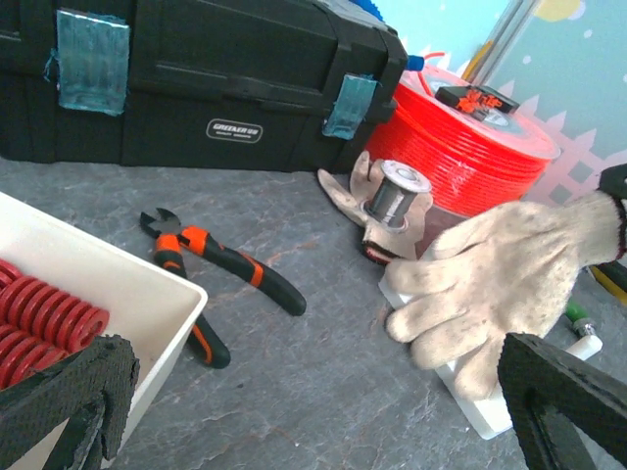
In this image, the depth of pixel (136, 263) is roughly 21 cm.
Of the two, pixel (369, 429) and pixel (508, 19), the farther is pixel (508, 19).
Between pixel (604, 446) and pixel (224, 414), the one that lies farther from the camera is pixel (224, 414).
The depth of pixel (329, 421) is 26 cm.
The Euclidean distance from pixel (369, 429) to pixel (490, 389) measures 10 cm.
